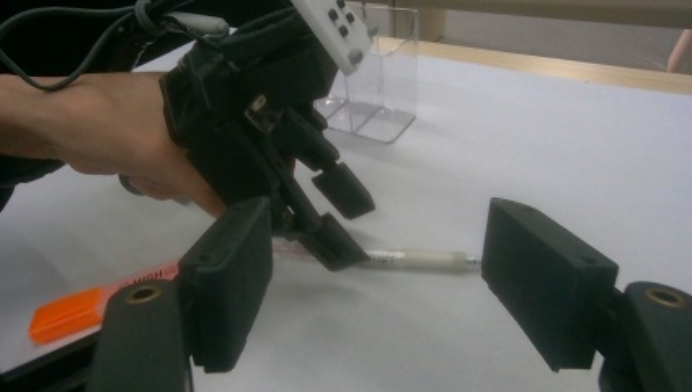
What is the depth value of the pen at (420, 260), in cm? 23.2 centimetres
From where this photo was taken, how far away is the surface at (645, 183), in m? 0.263 metres
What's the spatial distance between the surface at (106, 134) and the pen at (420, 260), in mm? 193 millimetres
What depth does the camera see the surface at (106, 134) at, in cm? 17.9 centimetres
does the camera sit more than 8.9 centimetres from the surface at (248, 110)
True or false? true
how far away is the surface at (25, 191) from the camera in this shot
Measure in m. 0.345 metres
